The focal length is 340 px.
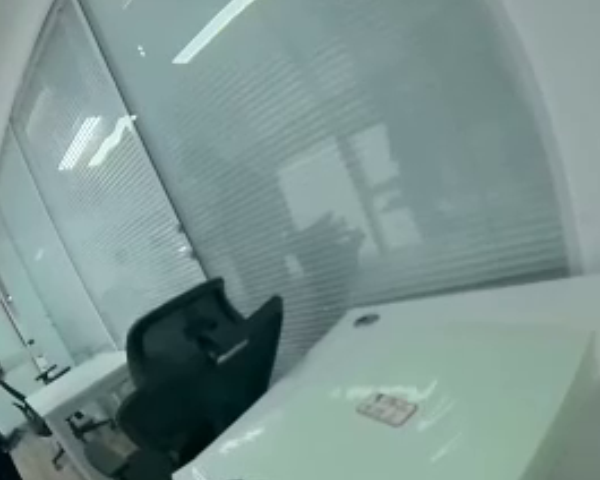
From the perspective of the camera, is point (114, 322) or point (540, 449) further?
point (114, 322)

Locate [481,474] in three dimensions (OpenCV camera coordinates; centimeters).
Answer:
(20.3, 23.6, 29.4)

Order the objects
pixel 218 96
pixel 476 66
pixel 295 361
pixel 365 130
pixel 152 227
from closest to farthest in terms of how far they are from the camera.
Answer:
pixel 476 66 → pixel 365 130 → pixel 218 96 → pixel 295 361 → pixel 152 227

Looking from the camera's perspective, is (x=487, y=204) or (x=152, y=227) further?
(x=152, y=227)

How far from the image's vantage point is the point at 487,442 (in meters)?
0.331

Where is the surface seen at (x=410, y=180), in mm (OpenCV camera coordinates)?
(257, -142, 804)

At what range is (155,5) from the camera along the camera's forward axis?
987 mm

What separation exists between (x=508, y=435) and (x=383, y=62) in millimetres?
746

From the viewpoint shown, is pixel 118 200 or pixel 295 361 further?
pixel 118 200

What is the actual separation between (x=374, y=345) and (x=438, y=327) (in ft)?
0.444

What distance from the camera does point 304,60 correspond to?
2.748ft

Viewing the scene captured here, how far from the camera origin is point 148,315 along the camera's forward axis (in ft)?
2.171

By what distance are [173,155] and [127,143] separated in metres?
0.260

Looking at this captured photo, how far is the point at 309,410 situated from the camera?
0.544 m

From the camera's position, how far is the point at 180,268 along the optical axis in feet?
4.263

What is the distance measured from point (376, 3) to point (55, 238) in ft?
6.858

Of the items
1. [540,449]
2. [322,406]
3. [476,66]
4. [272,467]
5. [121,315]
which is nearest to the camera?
[540,449]

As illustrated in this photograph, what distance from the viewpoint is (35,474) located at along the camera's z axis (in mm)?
1861

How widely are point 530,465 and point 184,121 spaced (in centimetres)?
118.0

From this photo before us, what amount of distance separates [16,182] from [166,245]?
1.631 metres

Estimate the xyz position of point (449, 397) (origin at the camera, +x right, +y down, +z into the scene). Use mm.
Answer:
(220, 214, 441)

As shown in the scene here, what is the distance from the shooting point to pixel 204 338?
2.265 feet

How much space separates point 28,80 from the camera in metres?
1.494
